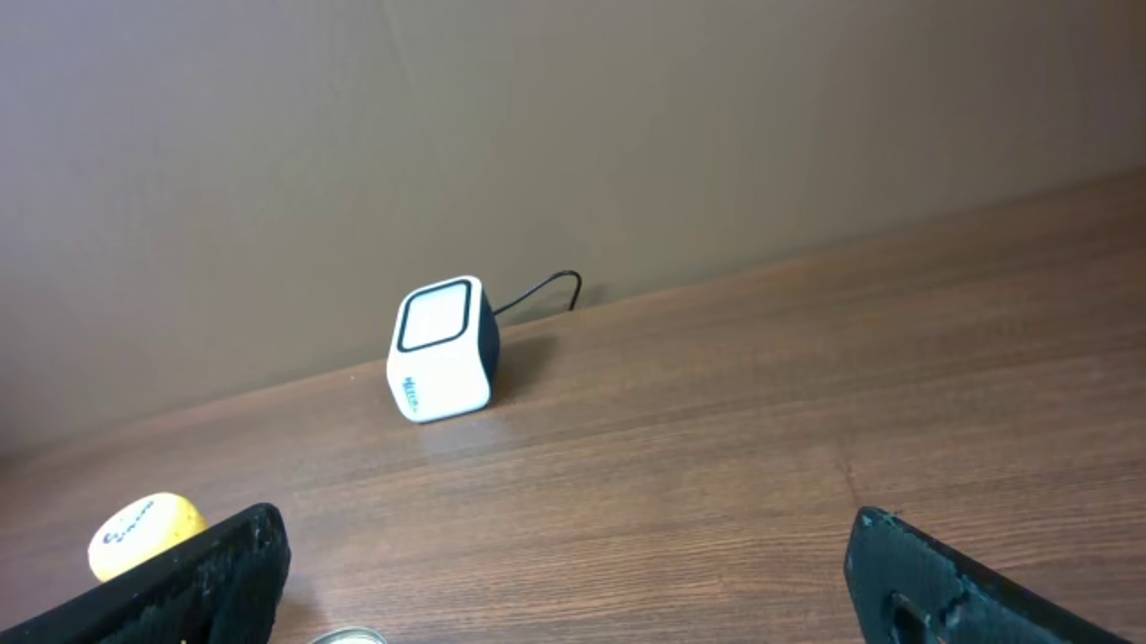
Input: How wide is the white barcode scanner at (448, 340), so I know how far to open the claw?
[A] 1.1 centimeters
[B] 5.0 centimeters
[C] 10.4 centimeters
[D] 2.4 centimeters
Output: C
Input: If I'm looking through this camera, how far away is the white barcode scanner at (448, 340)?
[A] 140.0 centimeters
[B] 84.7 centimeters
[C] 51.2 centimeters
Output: C
